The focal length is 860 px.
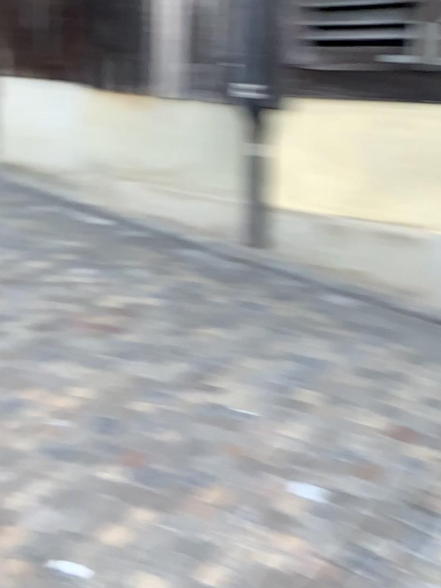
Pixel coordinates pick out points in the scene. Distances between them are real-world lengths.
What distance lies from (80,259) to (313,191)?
4.10 feet

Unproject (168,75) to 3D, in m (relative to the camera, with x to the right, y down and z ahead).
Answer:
(-0.30, -1.25, 4.89)

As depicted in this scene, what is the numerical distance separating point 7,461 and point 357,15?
2.69 m

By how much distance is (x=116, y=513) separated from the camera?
7.72 feet

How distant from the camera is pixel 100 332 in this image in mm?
3535

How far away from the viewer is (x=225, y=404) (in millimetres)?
3020

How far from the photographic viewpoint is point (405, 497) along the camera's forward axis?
2.54m

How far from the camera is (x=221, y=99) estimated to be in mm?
4711

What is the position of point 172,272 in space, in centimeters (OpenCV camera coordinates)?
(-24, -11, 435)

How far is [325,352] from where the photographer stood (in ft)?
11.5

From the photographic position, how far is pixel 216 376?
323cm

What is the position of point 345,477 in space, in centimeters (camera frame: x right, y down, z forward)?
(37, 54, 262)

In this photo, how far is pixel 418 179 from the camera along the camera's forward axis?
4.06m

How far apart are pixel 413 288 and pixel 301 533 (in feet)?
6.70

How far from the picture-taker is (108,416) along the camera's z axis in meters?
2.86
